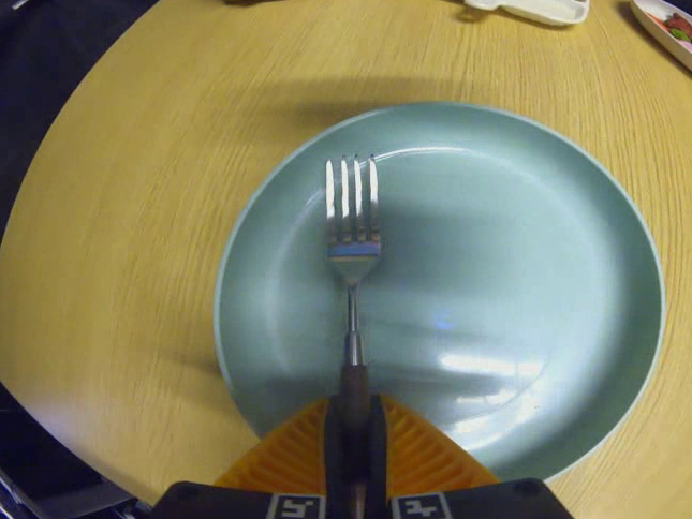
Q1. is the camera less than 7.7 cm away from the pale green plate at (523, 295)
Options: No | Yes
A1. No

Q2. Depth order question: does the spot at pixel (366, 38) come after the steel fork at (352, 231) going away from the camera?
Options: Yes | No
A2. Yes

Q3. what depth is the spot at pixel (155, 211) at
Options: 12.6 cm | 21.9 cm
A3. 21.9 cm

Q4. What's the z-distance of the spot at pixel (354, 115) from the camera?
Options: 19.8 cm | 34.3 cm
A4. 19.8 cm

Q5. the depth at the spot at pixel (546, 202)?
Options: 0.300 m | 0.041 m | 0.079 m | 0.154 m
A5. 0.154 m

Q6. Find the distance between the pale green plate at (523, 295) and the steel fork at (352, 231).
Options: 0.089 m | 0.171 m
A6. 0.089 m

